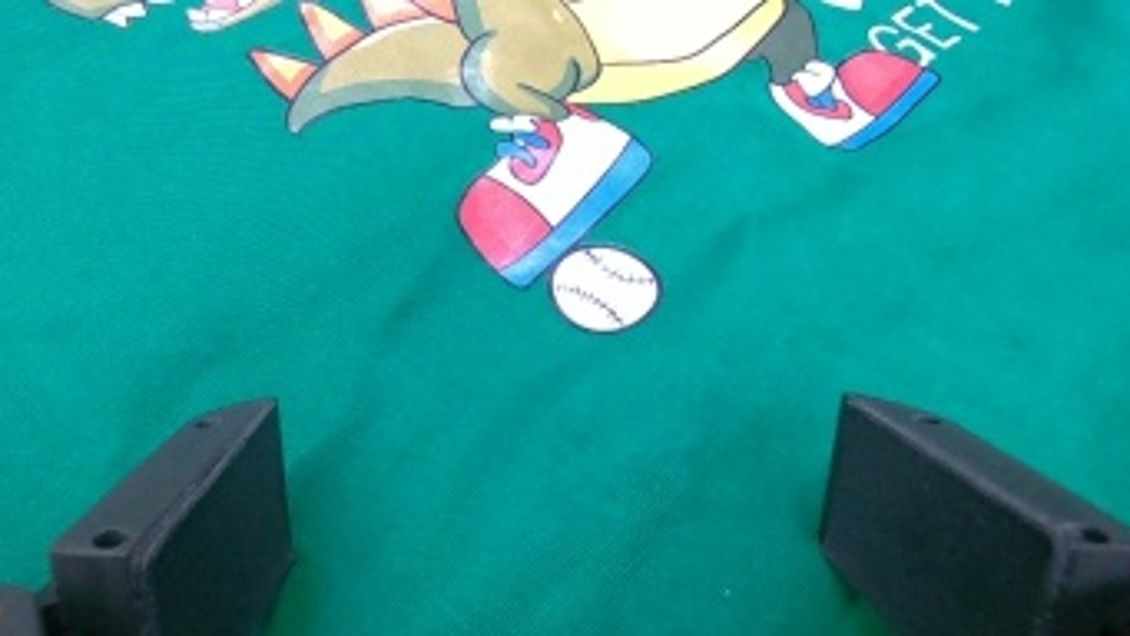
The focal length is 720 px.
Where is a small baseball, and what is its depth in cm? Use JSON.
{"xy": [608, 286], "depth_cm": 12.6}
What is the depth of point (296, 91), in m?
0.157
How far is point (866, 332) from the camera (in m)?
0.119
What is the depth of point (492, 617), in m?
0.092
